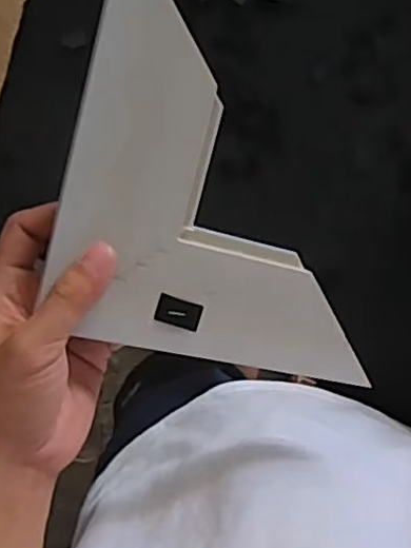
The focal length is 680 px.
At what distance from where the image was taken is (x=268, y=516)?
0.36m

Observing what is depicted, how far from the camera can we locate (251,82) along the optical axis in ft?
2.08

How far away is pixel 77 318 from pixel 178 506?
0.491 feet

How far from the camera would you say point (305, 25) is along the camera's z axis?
2.035 ft

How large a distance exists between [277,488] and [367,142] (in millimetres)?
344

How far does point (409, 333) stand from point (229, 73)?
11.65 inches

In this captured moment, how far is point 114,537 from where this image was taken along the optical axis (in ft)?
1.33

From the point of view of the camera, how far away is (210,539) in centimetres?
36.5

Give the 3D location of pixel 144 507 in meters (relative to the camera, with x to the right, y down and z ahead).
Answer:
(-0.037, 0.149, 0.431)

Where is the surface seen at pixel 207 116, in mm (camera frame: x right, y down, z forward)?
(2, -80, 353)

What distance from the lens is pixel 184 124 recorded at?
348mm

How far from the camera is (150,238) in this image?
355mm

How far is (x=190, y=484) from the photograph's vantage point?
429 mm

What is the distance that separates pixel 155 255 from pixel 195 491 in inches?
6.22

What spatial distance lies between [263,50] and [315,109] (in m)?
0.07

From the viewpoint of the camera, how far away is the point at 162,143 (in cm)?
34.7

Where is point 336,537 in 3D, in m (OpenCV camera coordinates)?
(0.070, 0.140, 0.346)
